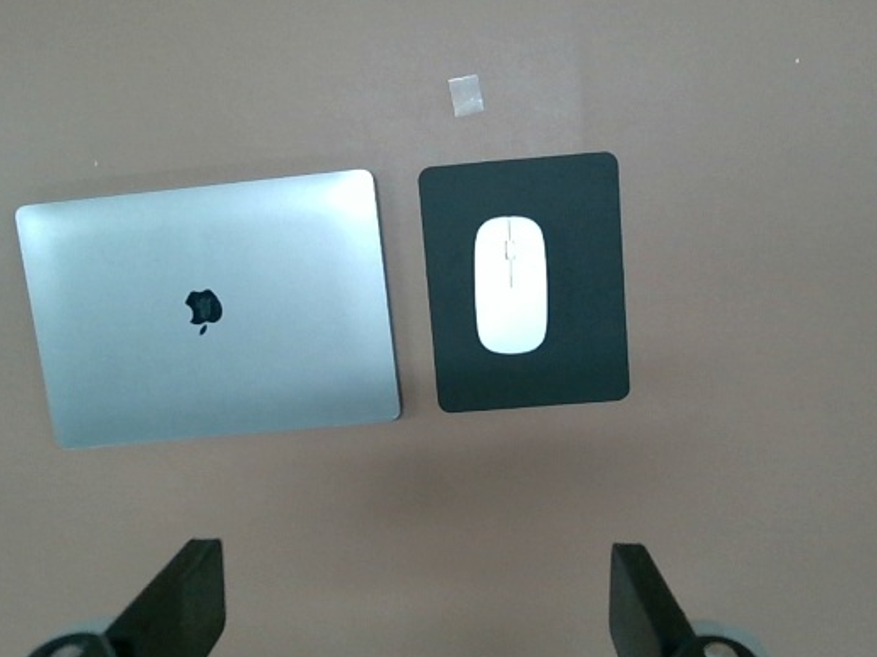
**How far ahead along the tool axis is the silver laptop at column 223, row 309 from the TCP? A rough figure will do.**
39 centimeters

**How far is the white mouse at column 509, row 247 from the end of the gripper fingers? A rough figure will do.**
40 centimeters

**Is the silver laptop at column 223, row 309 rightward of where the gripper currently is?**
no

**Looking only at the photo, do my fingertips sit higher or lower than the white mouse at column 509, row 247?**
lower

